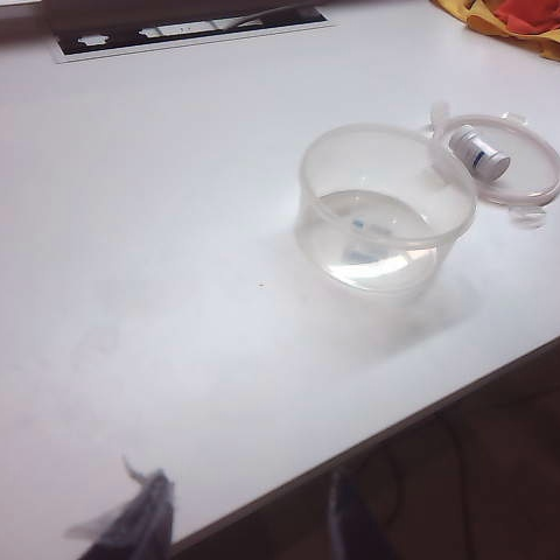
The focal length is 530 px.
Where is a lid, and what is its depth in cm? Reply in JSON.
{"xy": [541, 181], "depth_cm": 60.5}
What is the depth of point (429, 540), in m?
1.070
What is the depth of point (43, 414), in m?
0.357
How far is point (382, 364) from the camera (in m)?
0.419
